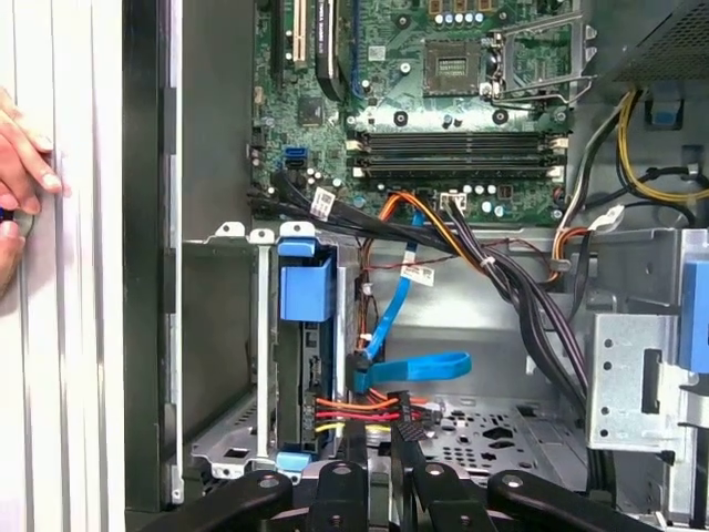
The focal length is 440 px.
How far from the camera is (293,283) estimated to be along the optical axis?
215 millimetres

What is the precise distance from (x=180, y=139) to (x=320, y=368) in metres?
0.131

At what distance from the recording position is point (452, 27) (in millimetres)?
335

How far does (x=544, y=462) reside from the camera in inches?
10.06

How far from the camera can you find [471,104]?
335 mm

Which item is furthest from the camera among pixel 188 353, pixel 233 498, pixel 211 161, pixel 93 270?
pixel 93 270

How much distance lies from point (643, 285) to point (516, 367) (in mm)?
155

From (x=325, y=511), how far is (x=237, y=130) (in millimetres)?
295

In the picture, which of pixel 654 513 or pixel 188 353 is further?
pixel 188 353

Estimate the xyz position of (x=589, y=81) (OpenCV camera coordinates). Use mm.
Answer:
(164, -132, 301)

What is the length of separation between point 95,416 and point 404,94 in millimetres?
401

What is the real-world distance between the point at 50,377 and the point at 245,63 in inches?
13.51

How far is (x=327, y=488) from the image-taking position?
0.348 feet

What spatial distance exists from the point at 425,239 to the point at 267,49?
0.683 ft

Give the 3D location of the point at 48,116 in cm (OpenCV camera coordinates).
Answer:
(-28.6, -14.6, 40.7)

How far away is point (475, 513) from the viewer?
0.092 meters

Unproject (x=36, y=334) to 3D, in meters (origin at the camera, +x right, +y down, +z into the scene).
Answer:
(-0.304, 0.059, 0.417)

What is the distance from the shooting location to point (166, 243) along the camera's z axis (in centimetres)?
21.1

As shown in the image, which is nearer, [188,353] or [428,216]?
[188,353]

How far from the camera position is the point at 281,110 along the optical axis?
35.5cm

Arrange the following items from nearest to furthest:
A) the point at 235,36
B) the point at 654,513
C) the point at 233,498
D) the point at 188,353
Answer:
the point at 233,498 → the point at 654,513 → the point at 188,353 → the point at 235,36

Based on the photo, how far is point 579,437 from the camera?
0.968 feet
